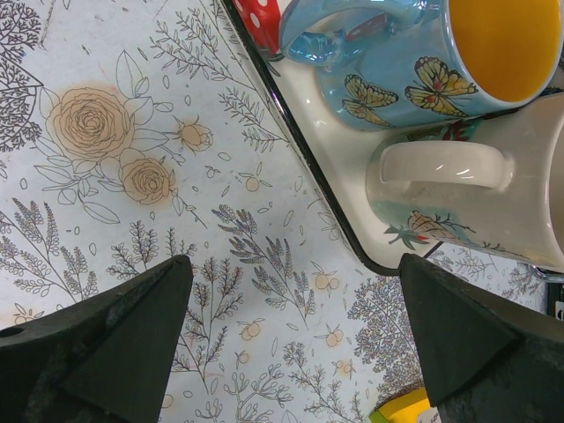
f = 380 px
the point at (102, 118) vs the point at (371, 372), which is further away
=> point at (371, 372)
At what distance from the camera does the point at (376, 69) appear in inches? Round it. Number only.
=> 8
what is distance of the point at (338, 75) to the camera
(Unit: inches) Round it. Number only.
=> 9
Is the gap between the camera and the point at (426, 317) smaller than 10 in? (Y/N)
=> Y
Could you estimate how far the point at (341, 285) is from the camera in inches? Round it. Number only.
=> 11
